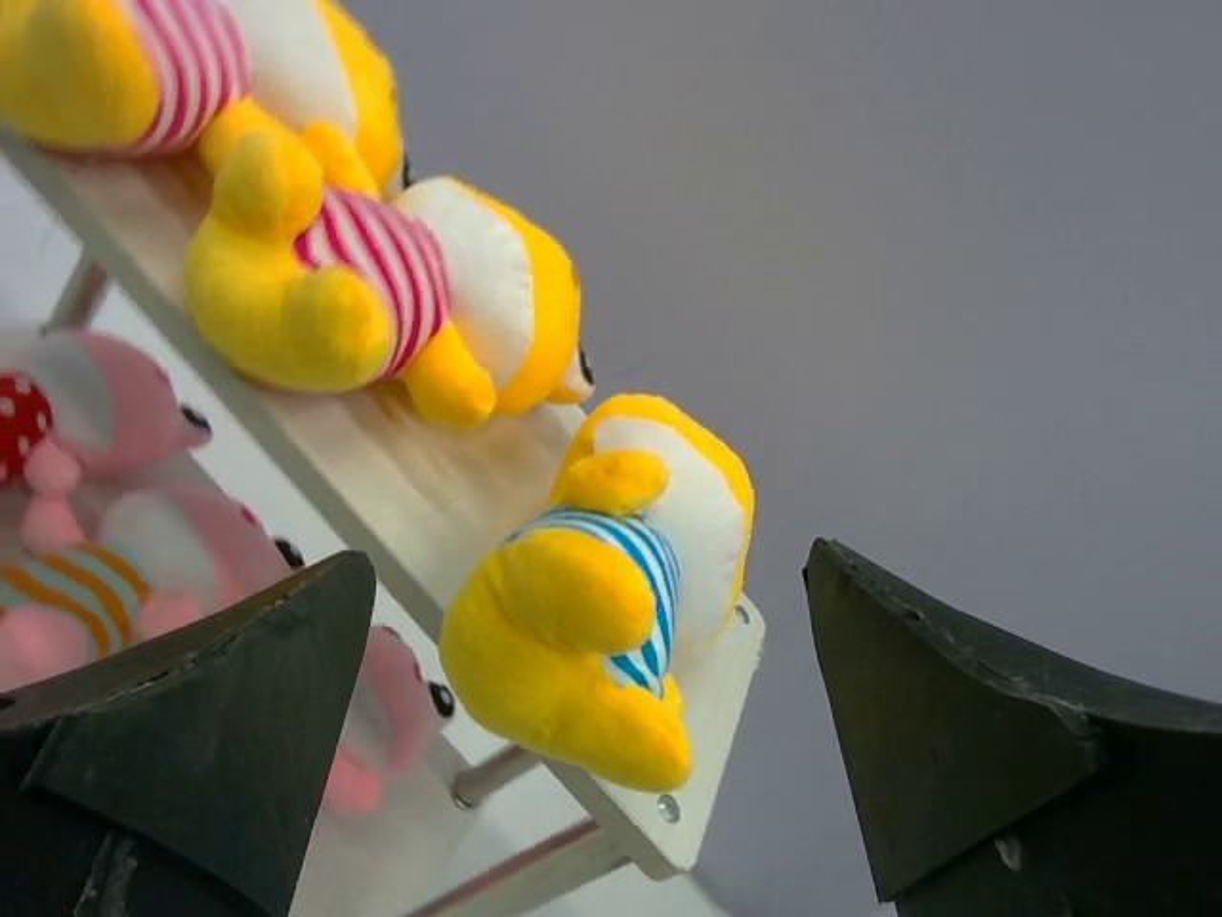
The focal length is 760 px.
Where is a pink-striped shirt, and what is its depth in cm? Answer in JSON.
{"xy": [358, 234], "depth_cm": 27.7}
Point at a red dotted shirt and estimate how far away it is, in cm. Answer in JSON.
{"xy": [23, 402], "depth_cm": 44.0}
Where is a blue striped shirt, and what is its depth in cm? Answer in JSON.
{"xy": [642, 667], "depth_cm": 24.8}
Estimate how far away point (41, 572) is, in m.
0.408
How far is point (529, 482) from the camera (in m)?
0.371
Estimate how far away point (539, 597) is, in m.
0.229
